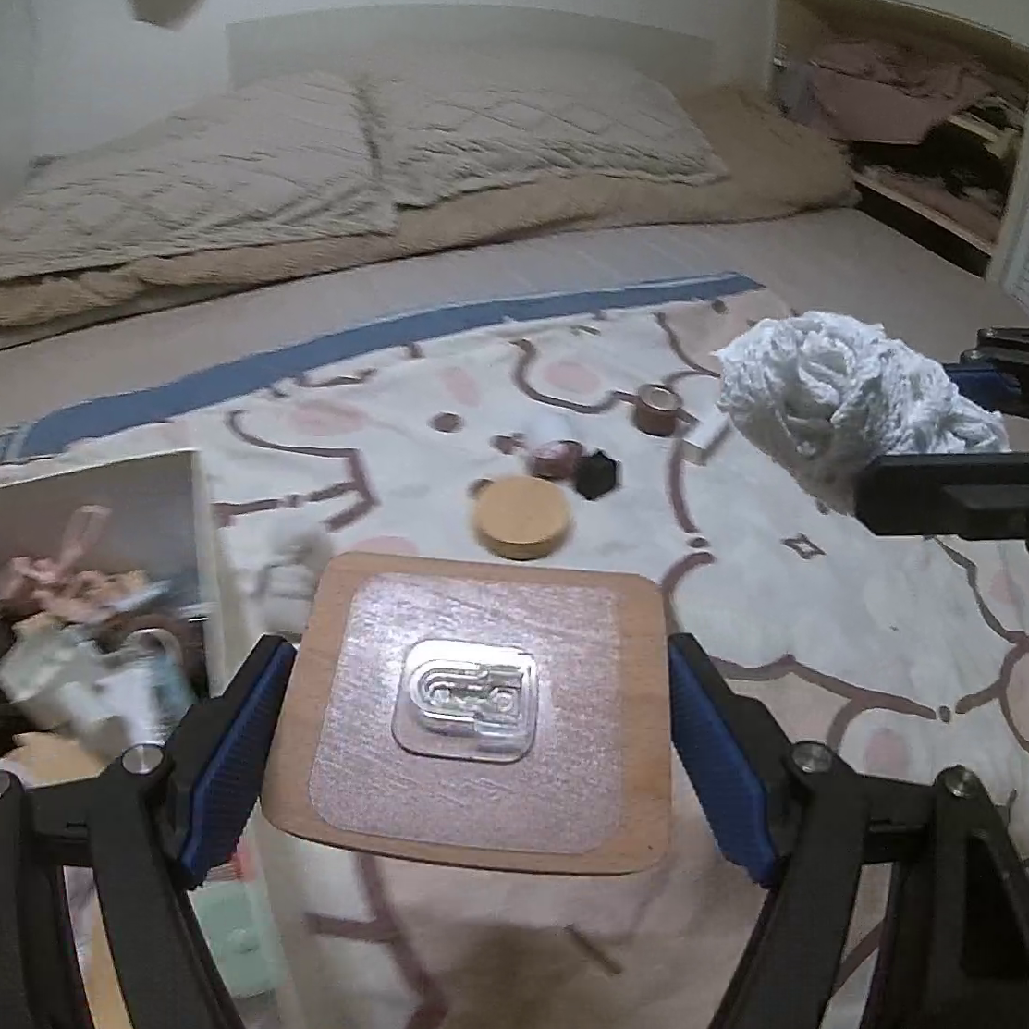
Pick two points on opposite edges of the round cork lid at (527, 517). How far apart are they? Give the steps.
Actual span ≈ 6.9 cm
Edge pixels: (471, 517), (572, 517)
Span in pixels = 572 − 471 = 101 px
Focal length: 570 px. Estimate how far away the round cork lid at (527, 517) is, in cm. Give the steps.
Depth = focal length × actual span ÷ span in pixels = 570 × 6.9 ÷ 101 = 38.9 cm
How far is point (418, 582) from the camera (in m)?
0.116
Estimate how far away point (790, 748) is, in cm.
7.2
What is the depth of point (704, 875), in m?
0.216
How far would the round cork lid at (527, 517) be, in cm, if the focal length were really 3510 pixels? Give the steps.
Depth = focal length × actual span ÷ span in pixels = 3510 × 6.9 ÷ 101 = 239.8 cm
